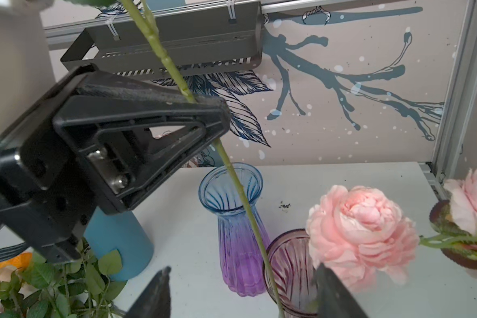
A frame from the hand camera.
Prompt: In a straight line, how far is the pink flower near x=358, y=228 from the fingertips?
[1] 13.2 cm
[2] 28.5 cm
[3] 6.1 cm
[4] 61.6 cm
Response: [1]

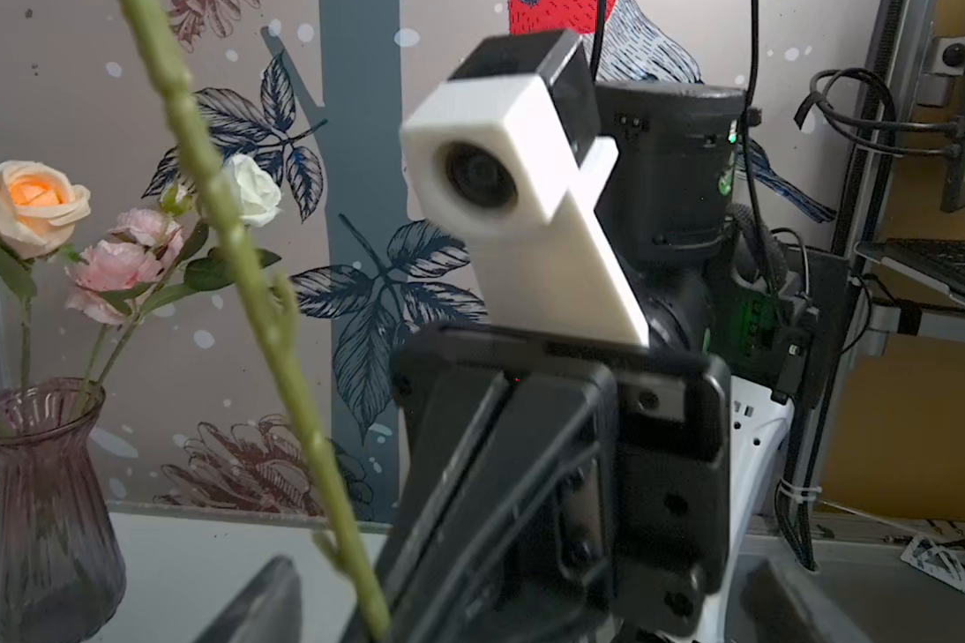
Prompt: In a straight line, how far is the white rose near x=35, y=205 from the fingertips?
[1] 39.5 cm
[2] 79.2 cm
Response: [1]

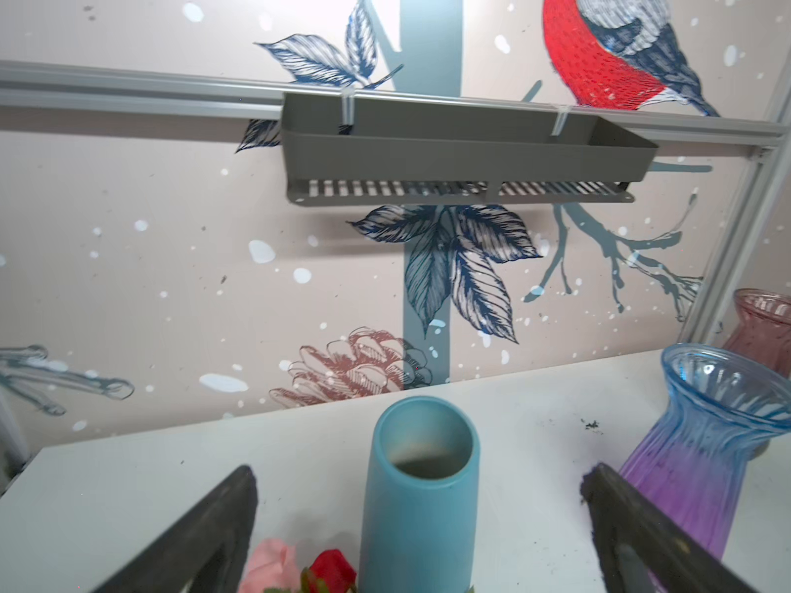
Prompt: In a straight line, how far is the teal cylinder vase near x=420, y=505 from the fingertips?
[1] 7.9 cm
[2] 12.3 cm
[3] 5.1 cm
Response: [2]

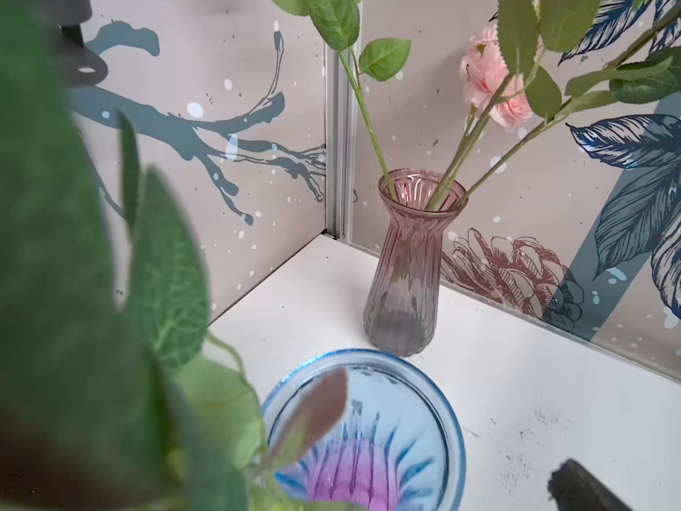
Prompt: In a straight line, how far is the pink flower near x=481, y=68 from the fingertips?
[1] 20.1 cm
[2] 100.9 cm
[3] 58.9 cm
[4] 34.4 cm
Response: [4]

